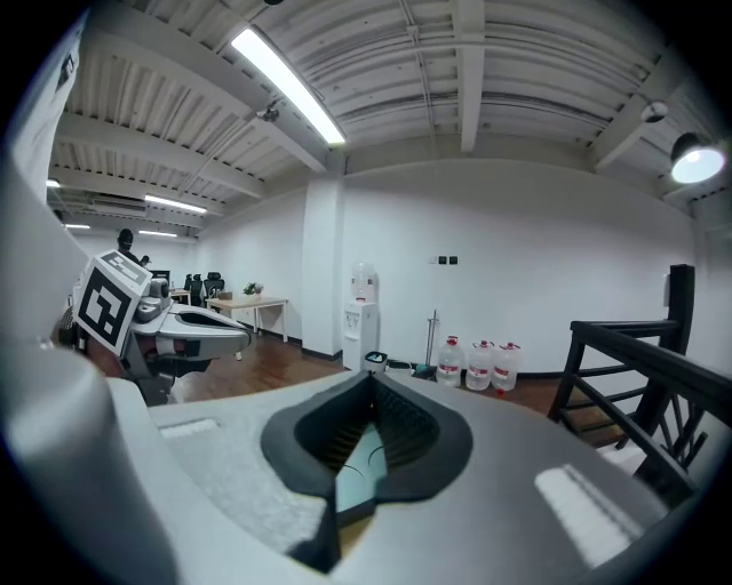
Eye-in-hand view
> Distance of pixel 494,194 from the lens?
1503 millimetres
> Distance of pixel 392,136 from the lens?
1684 millimetres
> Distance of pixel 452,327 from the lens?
1775 millimetres
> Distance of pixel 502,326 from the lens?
1573 millimetres
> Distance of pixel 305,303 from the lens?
2167 millimetres
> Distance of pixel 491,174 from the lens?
1482 millimetres
